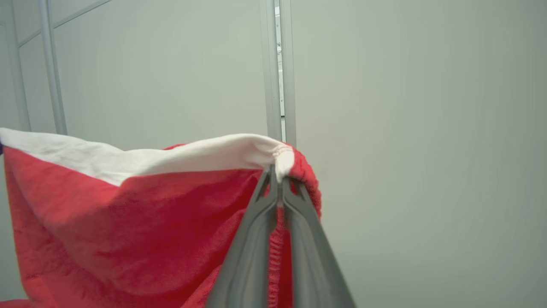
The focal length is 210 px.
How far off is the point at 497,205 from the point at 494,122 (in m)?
0.182

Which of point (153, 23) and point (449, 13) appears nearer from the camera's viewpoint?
point (449, 13)

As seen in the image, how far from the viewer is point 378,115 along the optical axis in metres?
0.493

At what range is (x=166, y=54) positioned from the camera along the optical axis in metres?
0.633

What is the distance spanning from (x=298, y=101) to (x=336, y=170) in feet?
0.676

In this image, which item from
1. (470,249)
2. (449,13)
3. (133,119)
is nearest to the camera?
(449,13)

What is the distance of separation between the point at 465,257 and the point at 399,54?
19.22 inches

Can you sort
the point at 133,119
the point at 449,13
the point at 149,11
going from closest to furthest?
the point at 449,13 < the point at 149,11 < the point at 133,119

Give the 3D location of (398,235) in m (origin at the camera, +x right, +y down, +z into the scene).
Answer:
(0.307, 0.201, 0.510)

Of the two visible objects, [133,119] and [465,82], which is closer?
[465,82]

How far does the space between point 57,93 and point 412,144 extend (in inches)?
49.06

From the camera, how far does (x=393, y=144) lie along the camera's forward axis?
491 millimetres

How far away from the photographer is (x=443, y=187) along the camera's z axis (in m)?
0.467

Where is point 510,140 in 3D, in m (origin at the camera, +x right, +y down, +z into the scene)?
(0.493, -0.026, 0.415)

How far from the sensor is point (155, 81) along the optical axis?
0.662m

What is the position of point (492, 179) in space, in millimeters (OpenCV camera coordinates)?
(473, 56, 433)

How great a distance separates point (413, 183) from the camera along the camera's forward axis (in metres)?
0.486

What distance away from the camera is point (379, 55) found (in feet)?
1.558

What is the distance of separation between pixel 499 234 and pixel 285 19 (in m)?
0.702

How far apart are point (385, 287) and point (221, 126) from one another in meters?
0.621

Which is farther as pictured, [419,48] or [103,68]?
[103,68]

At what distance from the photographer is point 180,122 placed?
66.2 centimetres

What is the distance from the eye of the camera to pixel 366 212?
0.529 metres
